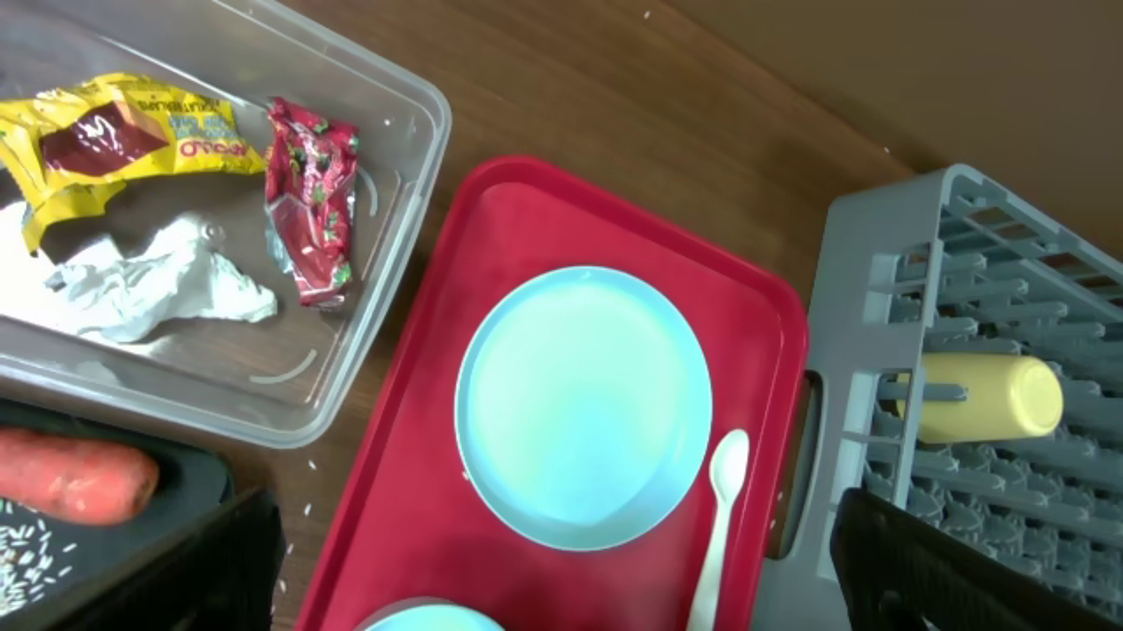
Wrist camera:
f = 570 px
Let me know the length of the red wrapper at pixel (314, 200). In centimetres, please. Estimated 10.9 centimetres.
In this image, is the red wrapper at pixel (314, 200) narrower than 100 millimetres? yes
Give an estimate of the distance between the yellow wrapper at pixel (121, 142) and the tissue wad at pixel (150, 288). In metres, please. About 0.071 metres.
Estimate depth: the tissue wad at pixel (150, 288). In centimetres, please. About 28.5 centimetres.
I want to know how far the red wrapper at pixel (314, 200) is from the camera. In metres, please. Its depth is about 0.326 metres.
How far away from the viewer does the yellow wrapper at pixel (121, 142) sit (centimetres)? It's roughly 26.9 centimetres from the lens.
